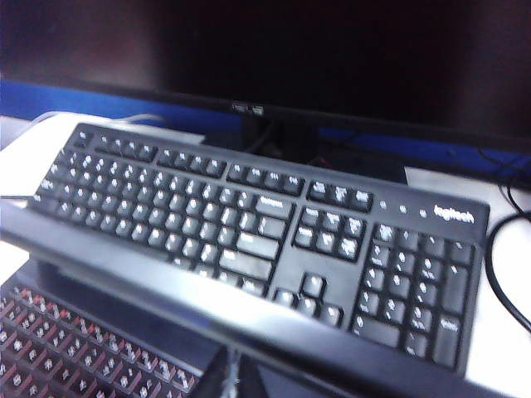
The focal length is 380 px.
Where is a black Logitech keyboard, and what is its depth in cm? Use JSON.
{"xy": [265, 225], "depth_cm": 32.9}
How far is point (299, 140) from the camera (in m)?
0.35
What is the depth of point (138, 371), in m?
0.28
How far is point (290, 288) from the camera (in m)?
0.30
